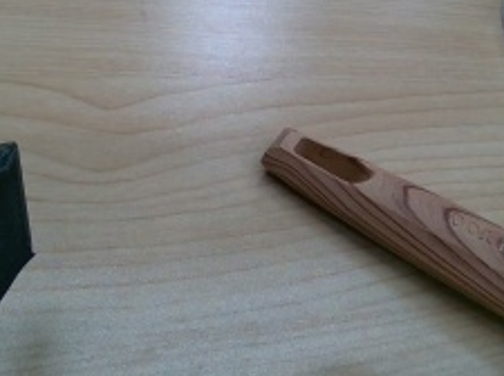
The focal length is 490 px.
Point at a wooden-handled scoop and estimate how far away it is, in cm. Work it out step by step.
Position in the image: (413, 231)
Opposite edges: (450, 284), (487, 221)
Span in pixels = √((487 - 450)² + (284 - 221)²) = 73 px
Physical span ≈ 2.0 cm
Depth = focal length × physical span / span in pixels = 490 × 2.0 / 73 = 13.4 cm
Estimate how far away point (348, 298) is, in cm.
12.8
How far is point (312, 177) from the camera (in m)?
0.143
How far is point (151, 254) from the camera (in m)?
0.128
